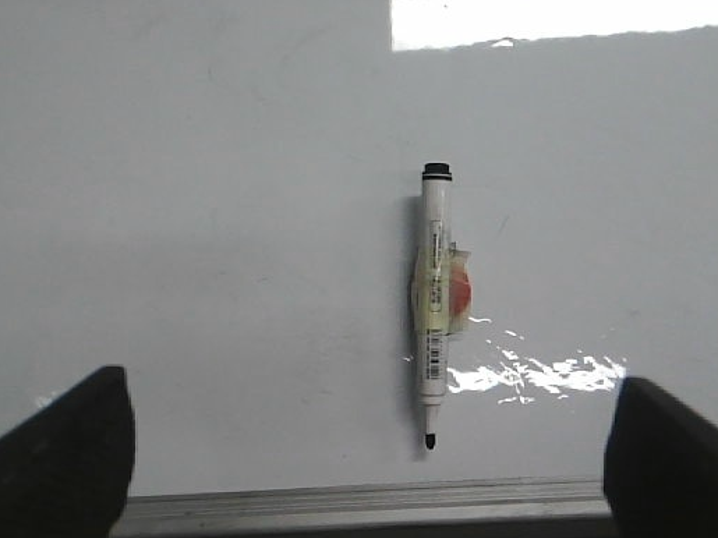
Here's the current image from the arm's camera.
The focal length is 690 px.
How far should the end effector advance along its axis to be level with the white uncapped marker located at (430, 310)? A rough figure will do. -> 20 cm
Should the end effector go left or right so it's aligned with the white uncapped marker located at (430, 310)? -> Right
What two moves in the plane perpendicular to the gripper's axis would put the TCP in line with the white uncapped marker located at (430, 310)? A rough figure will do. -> 3 cm right, then 8 cm down
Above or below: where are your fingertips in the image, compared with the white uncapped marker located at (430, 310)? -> Below
